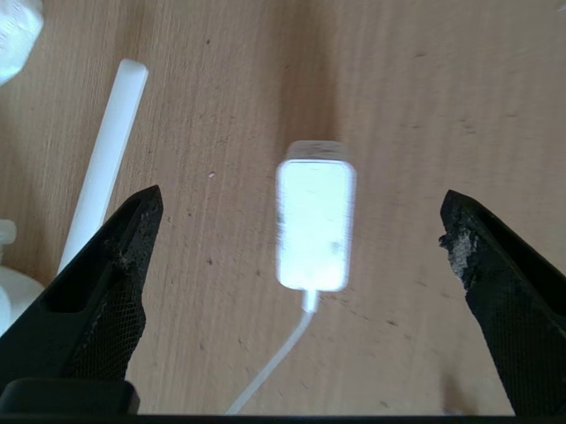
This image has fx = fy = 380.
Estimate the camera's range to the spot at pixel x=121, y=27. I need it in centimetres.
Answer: It's roughly 23.2 centimetres from the lens.
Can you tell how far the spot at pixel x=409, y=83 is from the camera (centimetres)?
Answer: It's about 20.9 centimetres away.
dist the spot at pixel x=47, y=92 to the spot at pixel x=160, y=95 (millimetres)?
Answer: About 76 millimetres, straight-line.
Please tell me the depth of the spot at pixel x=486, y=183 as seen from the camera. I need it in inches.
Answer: Its depth is about 8.0 inches.
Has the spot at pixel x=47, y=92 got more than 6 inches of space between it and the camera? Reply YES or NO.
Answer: YES
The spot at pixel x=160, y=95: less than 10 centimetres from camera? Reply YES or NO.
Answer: NO
